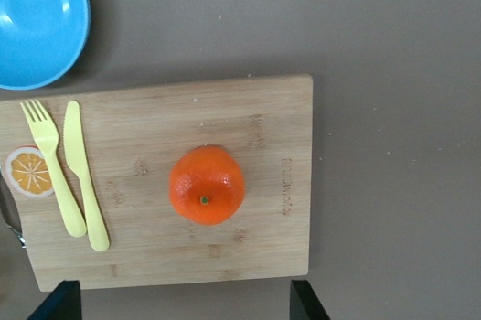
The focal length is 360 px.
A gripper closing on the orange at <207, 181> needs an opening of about 7 centimeters.
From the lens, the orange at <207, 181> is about 32 centimeters away.
